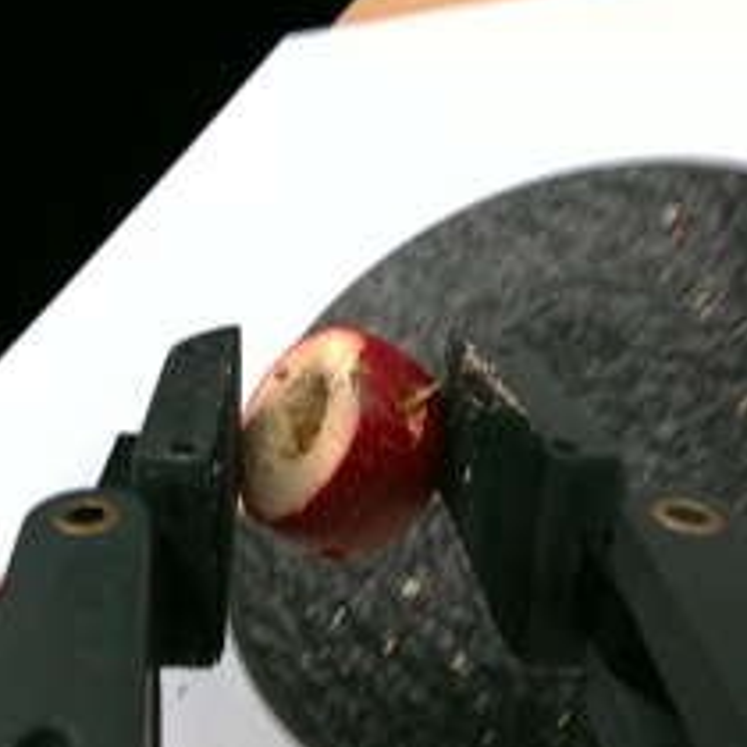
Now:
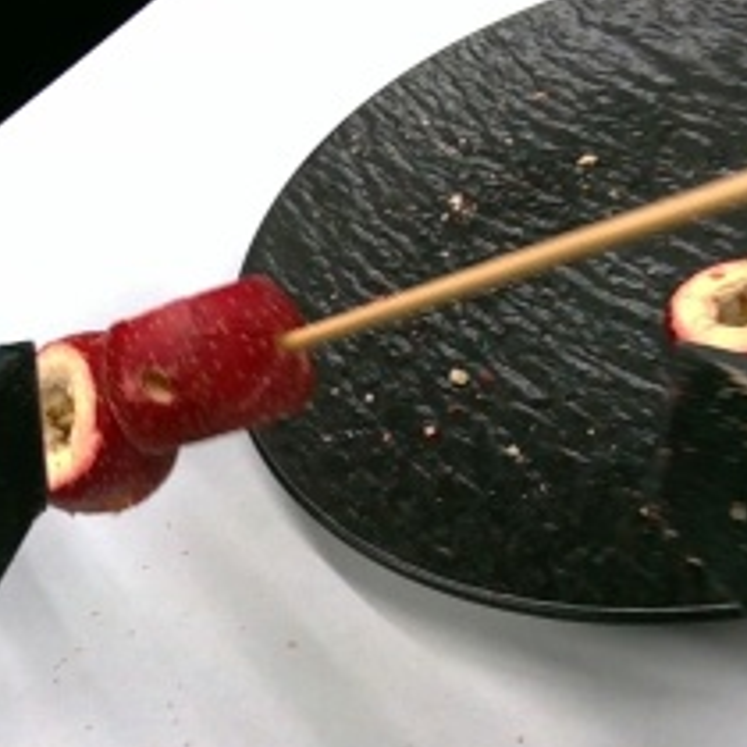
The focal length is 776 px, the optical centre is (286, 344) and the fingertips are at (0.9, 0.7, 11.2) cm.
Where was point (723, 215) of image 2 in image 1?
[622, 408]
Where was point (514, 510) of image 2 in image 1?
[460, 723]
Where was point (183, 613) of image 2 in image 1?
out of view
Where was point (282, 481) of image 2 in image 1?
[275, 709]
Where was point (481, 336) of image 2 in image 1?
[433, 541]
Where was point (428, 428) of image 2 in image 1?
[388, 643]
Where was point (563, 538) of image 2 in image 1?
out of view
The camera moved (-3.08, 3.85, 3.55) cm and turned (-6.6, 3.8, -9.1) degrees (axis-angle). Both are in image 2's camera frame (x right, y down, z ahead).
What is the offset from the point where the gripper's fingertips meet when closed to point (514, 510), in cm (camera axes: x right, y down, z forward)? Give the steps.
Match in image 1: (460, 723)
Lens distortion: small
Without the rotation = (460, 723) rotated by (6.6, -3.8, 9.1) degrees = (348, 632)
Disparity in x = 348 - 514 = -166 px
Pixels from centre = 348 - 286 = 62 px
Depth = (focal length · move right - pixels from centre · move ahead) / disparity = (776 · (-3.08) - 62 · 3.55) / (-166) = (-2390.08 - 220.1) / (-166) = -2610.18 / (-166) = 15.7 cm
Right of the camera = (x - centre x) · depth / focal length = (514 - 286) · 15.7 / 776 = 4.6 cm
Down from the camera = (y - centre y) · depth / focal length = (510 - 344) · 15.7 / 776 = 3.4 cm
From the fingertips = (right, down, depth) - fingertips = (4.6, 3.4, 15.7) - (0.9, 0.7, 11.2) = (3.7, 2.7, 4.5) cm
Is that point where the fingertips would close? no
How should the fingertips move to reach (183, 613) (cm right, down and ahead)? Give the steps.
Match in image 1: out of view, so can't triangulate
Estimated depth ≈ 20.0 cm
Right of the camera = (x - centre x) · depth / focal length = (183 - 286) · 20.0 / 776 = -2.7 cm
Down from the camera = (y - centre y) · depth / focal length = (613 - 344) · 20.0 / 776 = 6.9 cm
From the fingertips = (right, down, depth) - fingertips = (-2.7, 6.9, 20.0) - (0.9, 0.7, 11.2) = (-3.6, 6.2, 8.8) cm
Is that point where the fingertips would close? no
